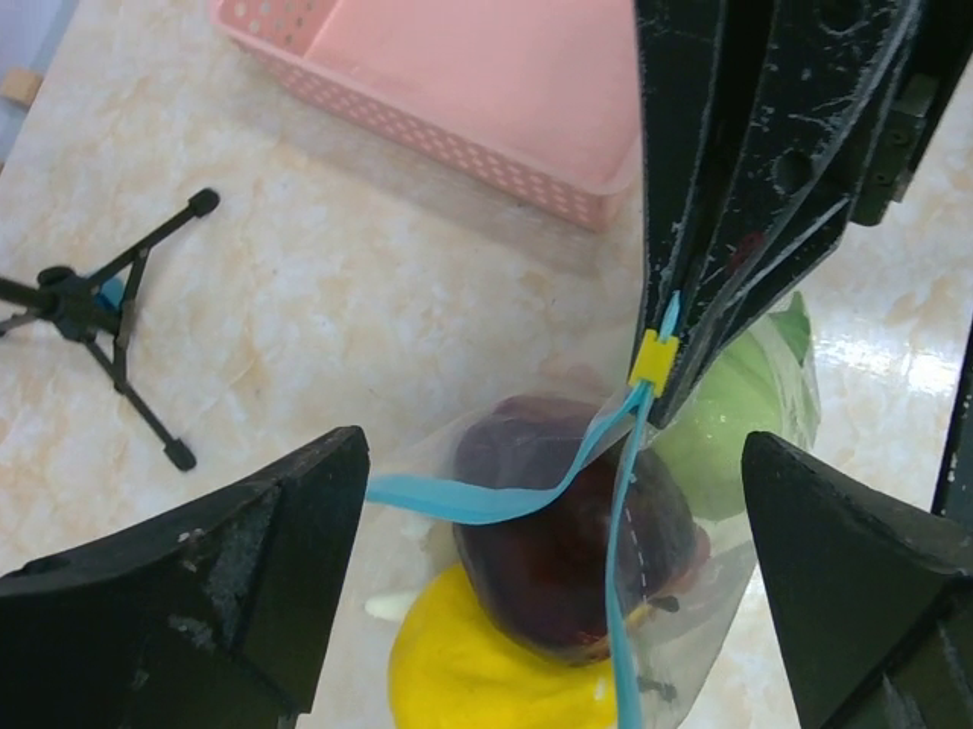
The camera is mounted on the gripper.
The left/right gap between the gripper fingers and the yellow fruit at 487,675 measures 1.9 cm to the left.
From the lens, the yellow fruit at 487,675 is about 20.2 cm away.
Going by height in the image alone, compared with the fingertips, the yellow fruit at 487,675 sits lower.
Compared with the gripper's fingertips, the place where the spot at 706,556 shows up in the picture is lower.
